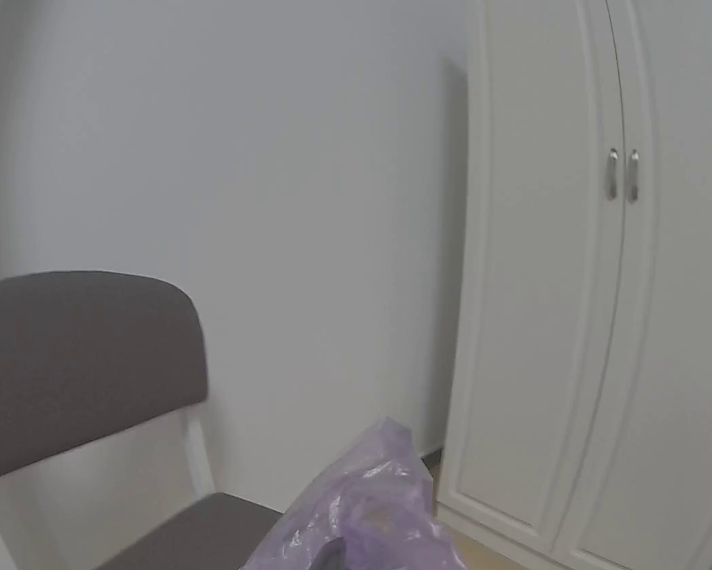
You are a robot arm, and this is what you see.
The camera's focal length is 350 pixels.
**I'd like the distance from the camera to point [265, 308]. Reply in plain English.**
I'd say 778 mm.

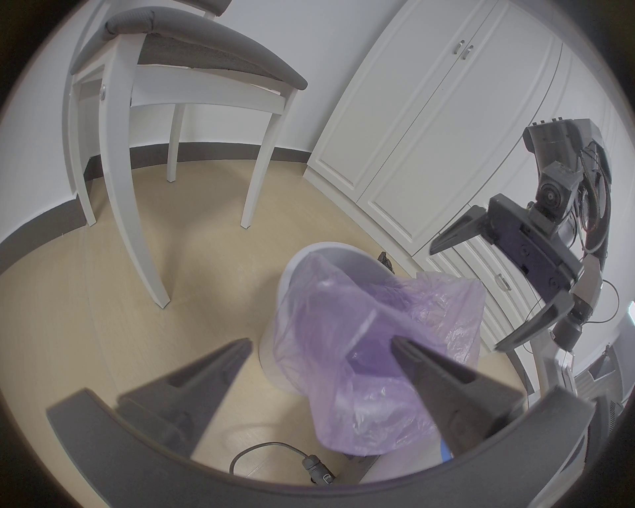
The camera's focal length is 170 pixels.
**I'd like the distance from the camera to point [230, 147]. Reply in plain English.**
I'd say 726 mm.

